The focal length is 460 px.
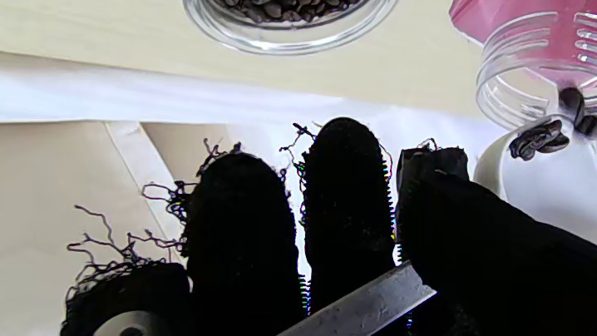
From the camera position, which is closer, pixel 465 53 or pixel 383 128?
pixel 465 53

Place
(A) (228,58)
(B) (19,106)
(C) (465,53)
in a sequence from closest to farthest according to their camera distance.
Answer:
1. (B) (19,106)
2. (A) (228,58)
3. (C) (465,53)

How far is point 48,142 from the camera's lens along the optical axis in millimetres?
460

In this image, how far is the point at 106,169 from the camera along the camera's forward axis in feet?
1.550

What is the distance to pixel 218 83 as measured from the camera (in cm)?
56.5

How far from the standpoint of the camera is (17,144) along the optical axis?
1.466 ft

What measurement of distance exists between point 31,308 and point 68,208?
0.295ft

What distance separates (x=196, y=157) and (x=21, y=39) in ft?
0.606

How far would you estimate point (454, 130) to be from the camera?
32.02 inches

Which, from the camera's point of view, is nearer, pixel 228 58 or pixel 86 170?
pixel 86 170

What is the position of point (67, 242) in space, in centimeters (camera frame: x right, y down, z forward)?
(-19.6, 6.6, 42.7)

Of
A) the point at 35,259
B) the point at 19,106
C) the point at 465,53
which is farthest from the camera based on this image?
the point at 465,53

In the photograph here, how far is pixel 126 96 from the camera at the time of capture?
0.514 m

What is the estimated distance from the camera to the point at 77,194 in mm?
450

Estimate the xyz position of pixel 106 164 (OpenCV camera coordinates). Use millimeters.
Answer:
(-182, -2, 474)

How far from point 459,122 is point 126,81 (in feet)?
1.892

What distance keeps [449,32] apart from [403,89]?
150 millimetres

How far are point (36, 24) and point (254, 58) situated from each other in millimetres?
199

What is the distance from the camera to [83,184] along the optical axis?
45.6 centimetres

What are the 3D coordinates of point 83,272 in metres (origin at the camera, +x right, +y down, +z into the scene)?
(-0.182, 0.091, 0.422)

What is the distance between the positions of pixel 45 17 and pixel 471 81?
538 mm

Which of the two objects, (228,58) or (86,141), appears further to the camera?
(228,58)

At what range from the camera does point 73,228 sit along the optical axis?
0.435 m
